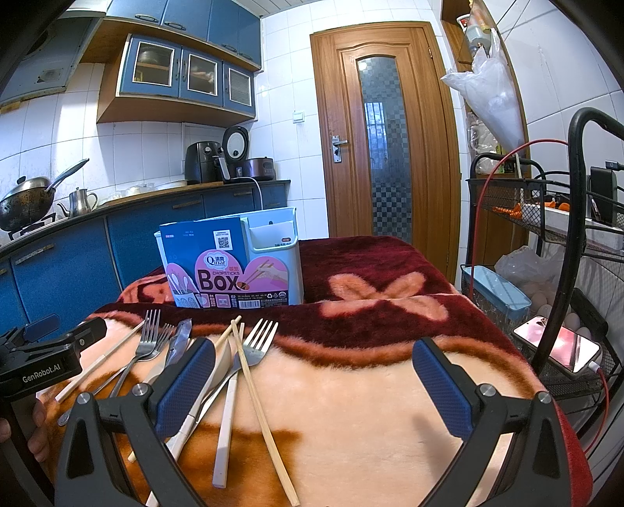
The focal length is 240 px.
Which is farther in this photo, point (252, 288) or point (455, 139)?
point (455, 139)

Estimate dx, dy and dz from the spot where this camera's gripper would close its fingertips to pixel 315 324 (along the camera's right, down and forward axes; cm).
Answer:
(0.2, 1.7, 10.8)

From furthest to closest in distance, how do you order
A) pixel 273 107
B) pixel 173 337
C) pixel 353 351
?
pixel 273 107 > pixel 173 337 > pixel 353 351

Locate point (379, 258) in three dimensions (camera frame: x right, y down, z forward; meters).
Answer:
(0.118, -0.022, 0.409)

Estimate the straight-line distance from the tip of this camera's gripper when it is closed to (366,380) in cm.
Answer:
6.5

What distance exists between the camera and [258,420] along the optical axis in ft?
0.422

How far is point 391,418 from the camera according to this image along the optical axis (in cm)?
12.3

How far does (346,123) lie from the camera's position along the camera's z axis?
4.215 feet

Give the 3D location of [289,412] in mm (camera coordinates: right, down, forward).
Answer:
(-15, 93, 137)

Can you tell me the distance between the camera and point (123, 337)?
223mm

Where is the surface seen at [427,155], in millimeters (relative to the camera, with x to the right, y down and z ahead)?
(683, -689, 1190)

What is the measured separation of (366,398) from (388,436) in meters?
0.035

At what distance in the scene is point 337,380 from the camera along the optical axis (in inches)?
6.44

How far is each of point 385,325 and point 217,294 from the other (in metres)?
0.197

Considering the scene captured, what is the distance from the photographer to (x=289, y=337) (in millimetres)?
220

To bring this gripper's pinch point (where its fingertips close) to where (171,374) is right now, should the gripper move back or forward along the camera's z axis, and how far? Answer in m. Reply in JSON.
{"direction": "back", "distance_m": 0.058}

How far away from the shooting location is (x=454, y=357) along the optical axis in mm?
161

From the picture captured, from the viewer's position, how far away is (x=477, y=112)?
0.453m

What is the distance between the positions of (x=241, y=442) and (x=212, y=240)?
0.687 ft

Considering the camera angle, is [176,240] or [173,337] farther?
[176,240]

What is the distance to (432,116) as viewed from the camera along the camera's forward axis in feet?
3.540

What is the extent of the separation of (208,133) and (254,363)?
5.897ft

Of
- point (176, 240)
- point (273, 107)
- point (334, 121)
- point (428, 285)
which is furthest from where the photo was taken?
point (273, 107)

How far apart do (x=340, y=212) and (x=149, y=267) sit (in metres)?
1.162

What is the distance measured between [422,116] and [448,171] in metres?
0.374

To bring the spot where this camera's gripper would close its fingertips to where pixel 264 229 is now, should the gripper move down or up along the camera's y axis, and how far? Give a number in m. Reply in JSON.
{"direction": "up", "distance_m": 0.092}

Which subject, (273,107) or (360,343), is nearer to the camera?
(360,343)
